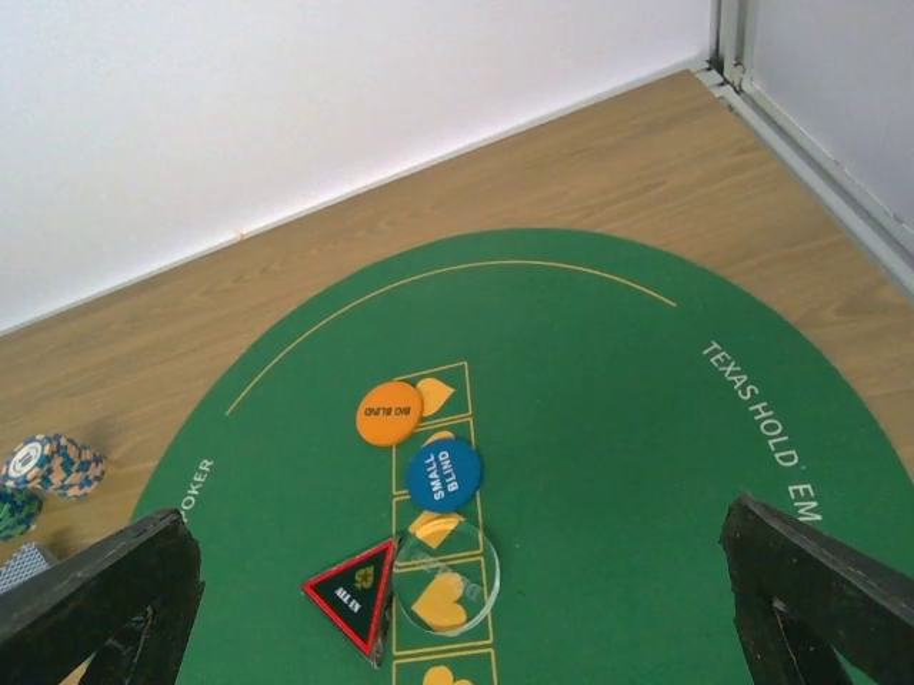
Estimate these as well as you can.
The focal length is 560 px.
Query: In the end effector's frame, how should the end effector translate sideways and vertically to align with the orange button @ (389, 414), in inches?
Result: It's 1.9 in to the left and 5.6 in down in the gripper's frame.
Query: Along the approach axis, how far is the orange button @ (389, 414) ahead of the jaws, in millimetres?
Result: About 253 mm, forward only.
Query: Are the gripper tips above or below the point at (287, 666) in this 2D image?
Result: In the 2D image, the gripper tips are above the point at (287, 666).
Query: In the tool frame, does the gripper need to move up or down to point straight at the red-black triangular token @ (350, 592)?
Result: It's down.
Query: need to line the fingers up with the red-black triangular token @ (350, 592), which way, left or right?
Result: The answer is left.
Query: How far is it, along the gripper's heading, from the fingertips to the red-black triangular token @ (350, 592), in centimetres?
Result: Roughly 14.8 cm.
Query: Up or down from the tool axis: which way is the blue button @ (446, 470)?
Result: For pointing at the blue button @ (446, 470), the required vertical shift in the gripper's frame is down.
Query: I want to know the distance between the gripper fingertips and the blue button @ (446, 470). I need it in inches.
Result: I'd put it at 10.0 in.
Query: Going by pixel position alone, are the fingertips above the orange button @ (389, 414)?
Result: No.
